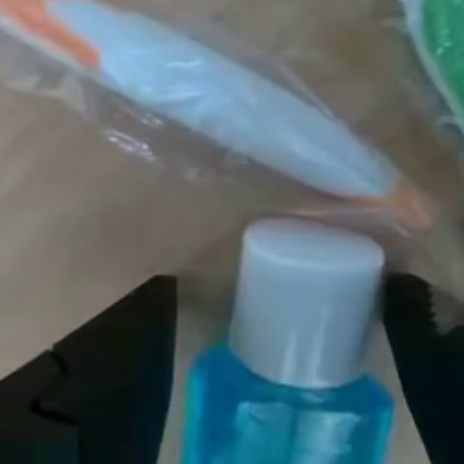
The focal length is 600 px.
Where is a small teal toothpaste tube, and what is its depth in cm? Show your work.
Pixel: (288, 378)
Opposite edges: (196, 363), (375, 379)
Apparent span = √((375 − 196)² + (379 − 363)²) = 180 px
True span ≈ 2.9 cm
Distance from the camera = focal length × true span / apparent span = 600 × 2.9 / 180 = 9.7 cm
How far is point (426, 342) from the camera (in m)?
0.088
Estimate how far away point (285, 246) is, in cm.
8.7
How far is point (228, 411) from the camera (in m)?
0.090
